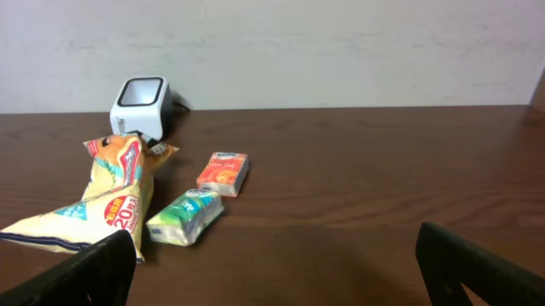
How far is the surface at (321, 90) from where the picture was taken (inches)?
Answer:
About 23.6 in
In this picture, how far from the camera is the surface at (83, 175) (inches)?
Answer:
About 16.6 in
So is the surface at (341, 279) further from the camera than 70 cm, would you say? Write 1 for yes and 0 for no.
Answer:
0
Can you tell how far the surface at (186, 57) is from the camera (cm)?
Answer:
About 56.4 cm
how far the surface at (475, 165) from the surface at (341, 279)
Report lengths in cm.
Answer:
About 31.1 cm
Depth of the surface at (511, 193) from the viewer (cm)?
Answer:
About 36.5 cm
